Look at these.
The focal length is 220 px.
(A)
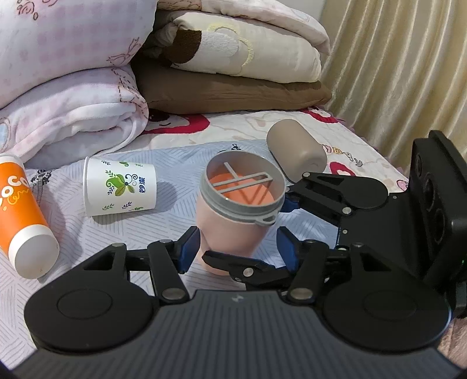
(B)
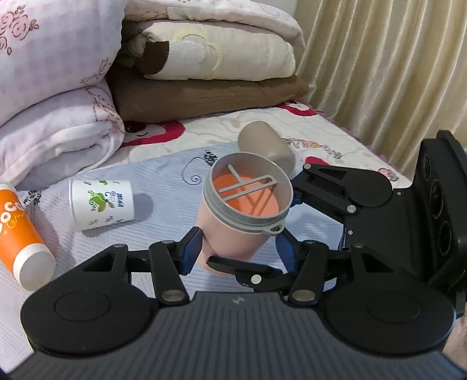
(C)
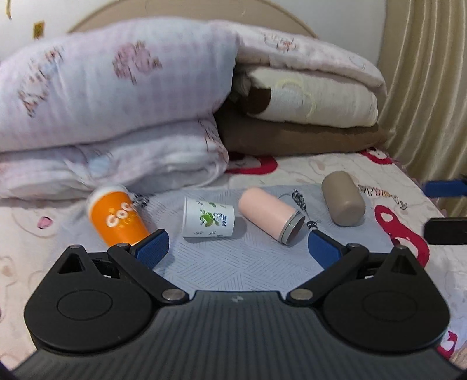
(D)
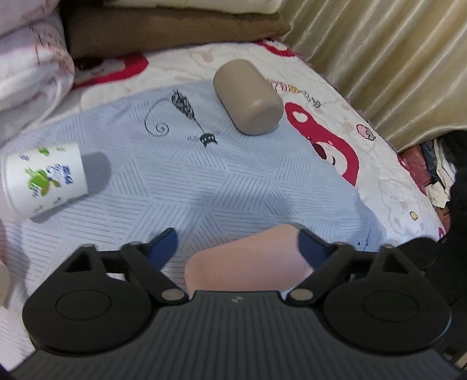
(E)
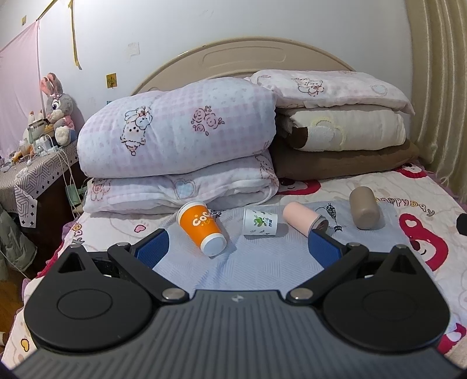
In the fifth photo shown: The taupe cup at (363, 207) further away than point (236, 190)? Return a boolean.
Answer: False
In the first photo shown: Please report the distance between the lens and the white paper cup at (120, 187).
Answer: Approximately 0.197 metres.
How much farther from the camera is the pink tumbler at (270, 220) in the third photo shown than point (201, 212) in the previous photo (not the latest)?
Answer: 0.119 metres.
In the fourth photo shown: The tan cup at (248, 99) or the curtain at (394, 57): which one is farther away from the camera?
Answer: The curtain.
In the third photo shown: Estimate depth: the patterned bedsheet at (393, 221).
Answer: Approximately 0.463 metres.
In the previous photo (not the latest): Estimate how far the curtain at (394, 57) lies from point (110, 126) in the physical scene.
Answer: Approximately 0.956 metres.
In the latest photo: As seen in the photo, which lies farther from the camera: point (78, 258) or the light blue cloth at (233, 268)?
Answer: The light blue cloth at (233, 268).
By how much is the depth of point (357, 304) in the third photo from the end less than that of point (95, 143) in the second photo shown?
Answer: 0.275 metres.
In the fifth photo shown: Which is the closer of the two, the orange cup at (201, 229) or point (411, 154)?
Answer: The orange cup at (201, 229).
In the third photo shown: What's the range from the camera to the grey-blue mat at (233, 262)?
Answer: Approximately 0.326 metres.
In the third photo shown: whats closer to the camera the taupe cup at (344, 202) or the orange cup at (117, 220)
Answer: The orange cup.
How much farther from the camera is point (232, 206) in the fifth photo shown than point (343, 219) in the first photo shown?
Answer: 0.514 metres.
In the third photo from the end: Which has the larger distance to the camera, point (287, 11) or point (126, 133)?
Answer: Point (287, 11).
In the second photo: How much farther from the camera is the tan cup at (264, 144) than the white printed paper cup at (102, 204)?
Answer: Approximately 0.138 metres.
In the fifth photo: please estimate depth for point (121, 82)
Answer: Approximately 1.054 metres.
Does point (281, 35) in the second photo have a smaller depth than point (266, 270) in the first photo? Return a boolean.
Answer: False
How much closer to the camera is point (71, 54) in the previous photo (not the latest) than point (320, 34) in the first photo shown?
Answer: 0.322 metres.
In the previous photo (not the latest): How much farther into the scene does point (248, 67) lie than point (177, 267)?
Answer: Approximately 0.098 metres.
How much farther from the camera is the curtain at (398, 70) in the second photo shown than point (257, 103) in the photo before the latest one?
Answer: 0.361 metres.
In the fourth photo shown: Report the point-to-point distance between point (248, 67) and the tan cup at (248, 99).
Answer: Approximately 0.068 metres.
